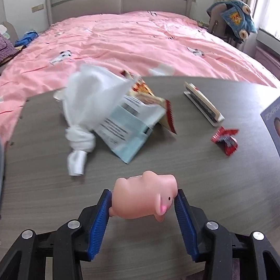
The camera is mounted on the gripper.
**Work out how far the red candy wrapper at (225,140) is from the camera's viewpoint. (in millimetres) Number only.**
187

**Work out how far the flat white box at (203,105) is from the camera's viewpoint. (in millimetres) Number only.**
226

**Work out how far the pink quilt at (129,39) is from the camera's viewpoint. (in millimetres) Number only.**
641

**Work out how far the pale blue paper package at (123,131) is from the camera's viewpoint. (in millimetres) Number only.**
175

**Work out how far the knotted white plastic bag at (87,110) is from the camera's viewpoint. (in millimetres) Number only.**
162

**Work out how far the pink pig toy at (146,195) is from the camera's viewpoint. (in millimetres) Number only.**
95

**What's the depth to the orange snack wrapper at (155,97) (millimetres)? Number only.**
187

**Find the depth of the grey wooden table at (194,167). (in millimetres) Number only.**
177

